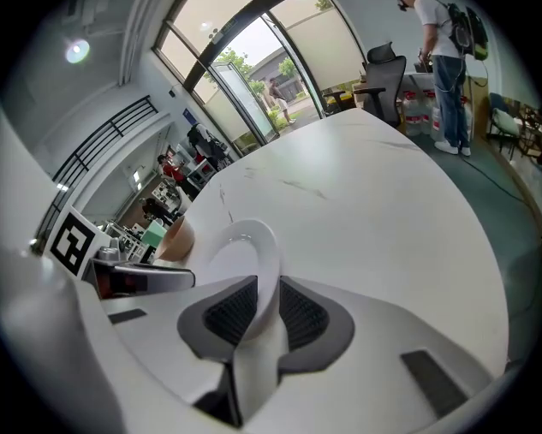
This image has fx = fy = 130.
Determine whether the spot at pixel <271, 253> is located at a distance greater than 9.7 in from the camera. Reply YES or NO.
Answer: NO
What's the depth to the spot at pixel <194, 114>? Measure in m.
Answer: 2.425 m from the camera.
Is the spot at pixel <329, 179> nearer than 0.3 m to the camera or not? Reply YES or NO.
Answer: YES
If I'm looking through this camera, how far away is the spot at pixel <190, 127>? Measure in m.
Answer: That's 2.784 m.
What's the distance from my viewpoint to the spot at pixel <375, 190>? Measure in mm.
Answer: About 114 mm from the camera.
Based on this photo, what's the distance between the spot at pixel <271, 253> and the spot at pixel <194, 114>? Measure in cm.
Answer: About 395.8 cm, straight-line.
